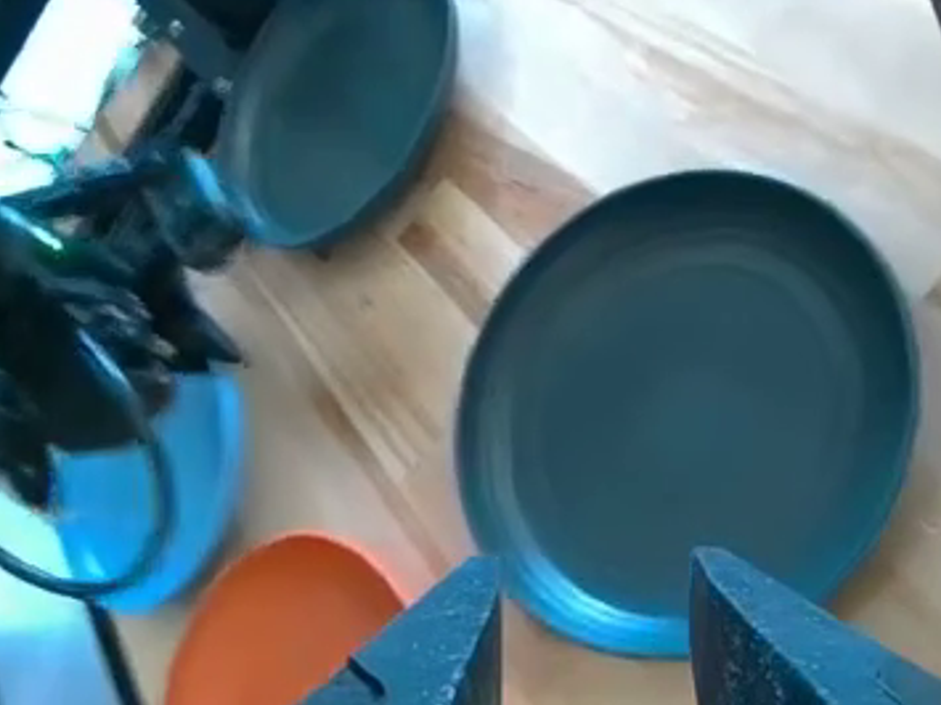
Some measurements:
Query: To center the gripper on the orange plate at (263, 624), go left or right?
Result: left
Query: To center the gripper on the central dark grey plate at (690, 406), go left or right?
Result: right
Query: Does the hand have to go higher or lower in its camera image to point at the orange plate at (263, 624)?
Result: down
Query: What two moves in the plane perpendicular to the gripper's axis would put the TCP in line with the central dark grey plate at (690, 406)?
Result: right by 0.061m, then down by 0.055m
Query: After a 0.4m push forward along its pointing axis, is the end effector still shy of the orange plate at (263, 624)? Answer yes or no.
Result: no
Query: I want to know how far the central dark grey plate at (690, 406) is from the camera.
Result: ~0.354m
